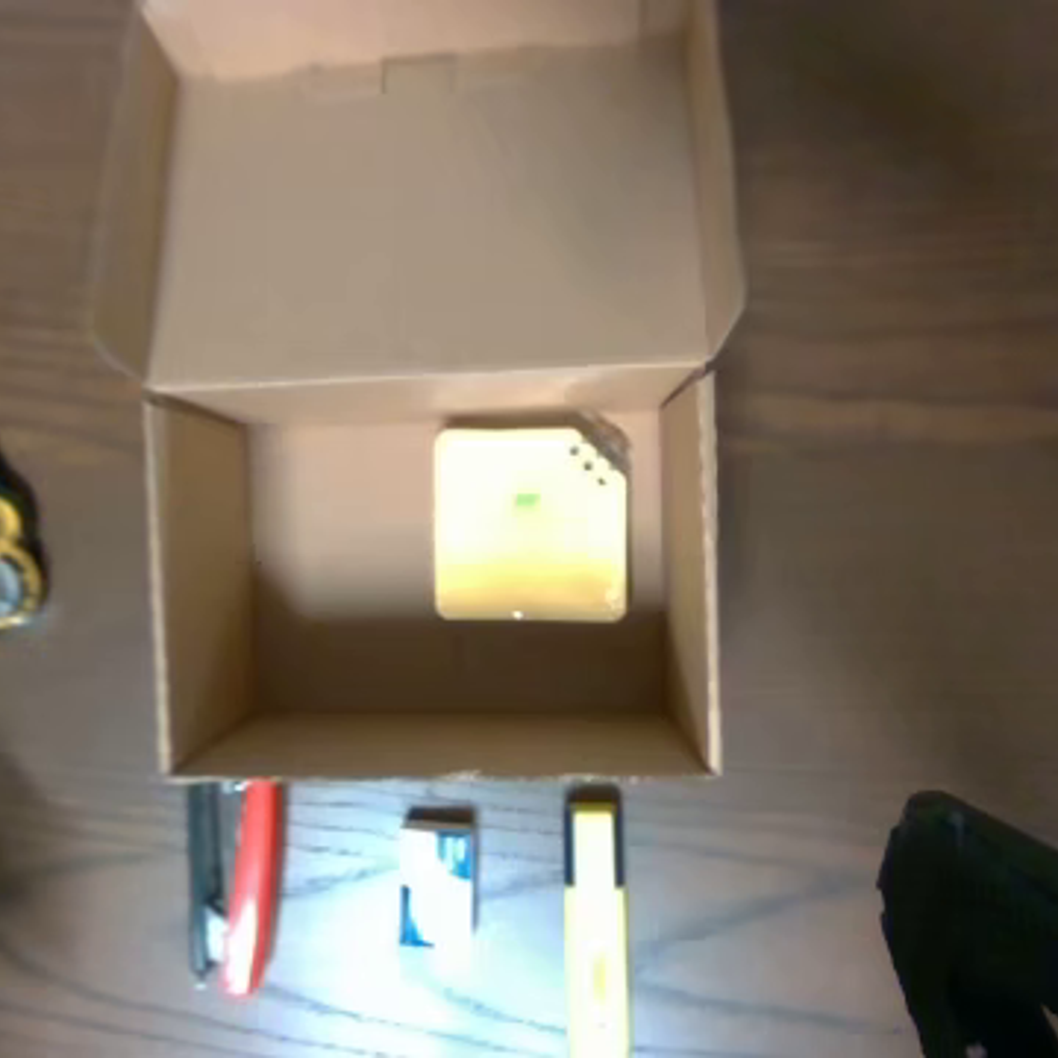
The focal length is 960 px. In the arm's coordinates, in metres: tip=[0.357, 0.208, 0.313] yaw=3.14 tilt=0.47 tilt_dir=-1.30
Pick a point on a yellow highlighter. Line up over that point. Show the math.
Yellow highlighter: at (595, 841)
Where the gripper would land: (520, 623)
Gap right in the picture ~ 0.032 m
Gap up in the picture ~ -0.090 m
Picture right, in the arm's axes = (cos(yaw), sin(yaw)) = (cos(3.14), sin(3.14)) = (-1.000, 0.002)
Picture up, in the arm's axes = (-sin(yaw), cos(yaw)) = (-0.002, -1.000)
Move = gap right * picture right + gap up * picture up = 0.032 * (-1.000, 0.002) + (-0.090) * (-0.002, -1.000) = (-0.032, 0.090) m
New position = tip + move = (0.357, 0.208) + (-0.032, 0.090) = (0.325, 0.298) m
Distance to move = sqrt((-0.032)**2 + 0.090**2) = 0.096 m
Already lined up (within 0.02 m)? 0.096 >= 0.02, so no
